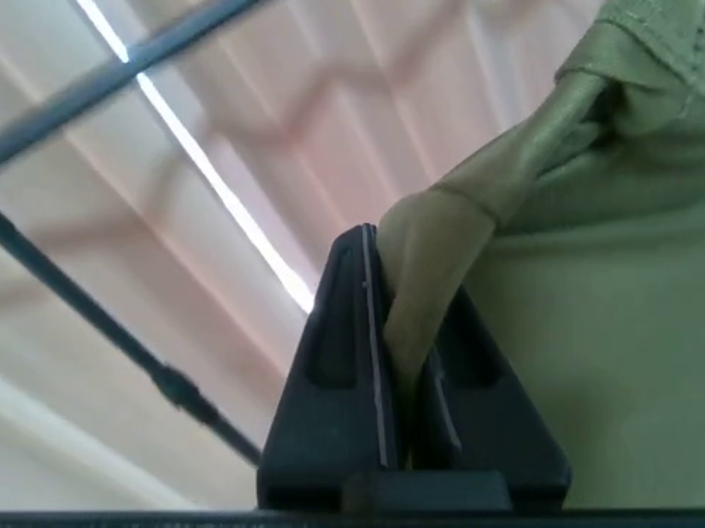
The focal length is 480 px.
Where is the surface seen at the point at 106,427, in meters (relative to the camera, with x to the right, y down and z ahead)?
(-0.382, 0.255, 0.741)

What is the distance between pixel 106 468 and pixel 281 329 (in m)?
0.386

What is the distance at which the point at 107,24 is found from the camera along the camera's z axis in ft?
1.651

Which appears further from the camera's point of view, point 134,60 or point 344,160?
point 344,160

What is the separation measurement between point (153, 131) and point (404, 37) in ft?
1.118

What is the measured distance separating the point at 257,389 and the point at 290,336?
0.133 meters

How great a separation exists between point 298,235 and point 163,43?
1.109 feet

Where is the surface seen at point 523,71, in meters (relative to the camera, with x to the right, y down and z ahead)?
(0.257, -0.291, 0.725)

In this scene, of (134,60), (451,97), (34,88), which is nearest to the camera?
(134,60)

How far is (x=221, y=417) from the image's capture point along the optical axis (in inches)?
23.07

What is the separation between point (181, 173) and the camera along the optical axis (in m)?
0.579

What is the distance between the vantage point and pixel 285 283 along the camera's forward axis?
70.8 centimetres

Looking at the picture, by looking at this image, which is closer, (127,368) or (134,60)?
(134,60)

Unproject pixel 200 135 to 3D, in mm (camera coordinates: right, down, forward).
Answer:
(-174, -148, 550)

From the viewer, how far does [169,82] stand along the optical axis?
512 mm

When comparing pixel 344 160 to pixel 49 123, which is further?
pixel 344 160

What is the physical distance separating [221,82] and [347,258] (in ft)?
1.692

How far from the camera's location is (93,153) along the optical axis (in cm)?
56.5

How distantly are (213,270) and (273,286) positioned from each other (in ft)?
0.295

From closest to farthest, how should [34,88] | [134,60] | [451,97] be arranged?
[134,60] → [34,88] → [451,97]

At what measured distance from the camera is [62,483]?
0.812 m

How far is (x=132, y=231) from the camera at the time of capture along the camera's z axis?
25.08 inches

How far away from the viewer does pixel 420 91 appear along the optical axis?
0.688 meters
